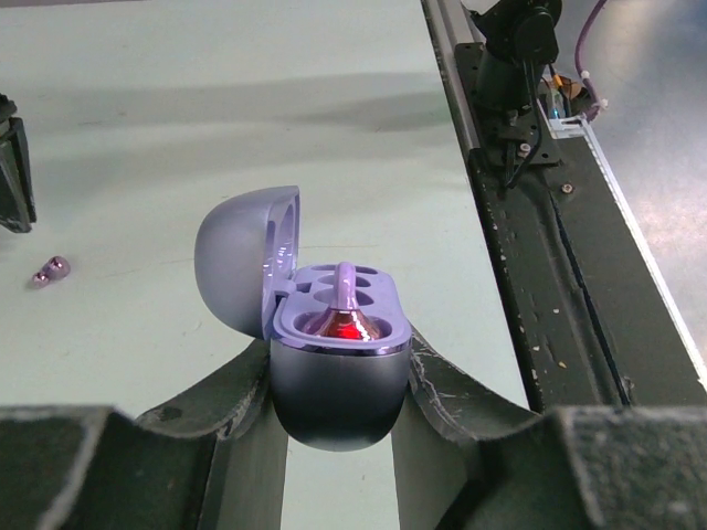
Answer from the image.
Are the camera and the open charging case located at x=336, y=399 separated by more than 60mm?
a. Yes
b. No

a.

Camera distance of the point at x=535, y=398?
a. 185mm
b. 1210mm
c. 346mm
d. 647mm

c.

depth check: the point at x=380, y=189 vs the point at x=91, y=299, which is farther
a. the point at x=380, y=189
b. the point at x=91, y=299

a.

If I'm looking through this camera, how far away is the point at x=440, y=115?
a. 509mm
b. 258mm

a.

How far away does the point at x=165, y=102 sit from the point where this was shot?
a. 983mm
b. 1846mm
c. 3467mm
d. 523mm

d.

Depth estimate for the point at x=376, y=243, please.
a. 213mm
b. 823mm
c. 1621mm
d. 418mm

d.

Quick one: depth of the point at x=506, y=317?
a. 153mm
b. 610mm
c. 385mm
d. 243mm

c.

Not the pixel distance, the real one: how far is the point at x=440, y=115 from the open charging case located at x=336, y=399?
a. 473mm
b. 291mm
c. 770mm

a.

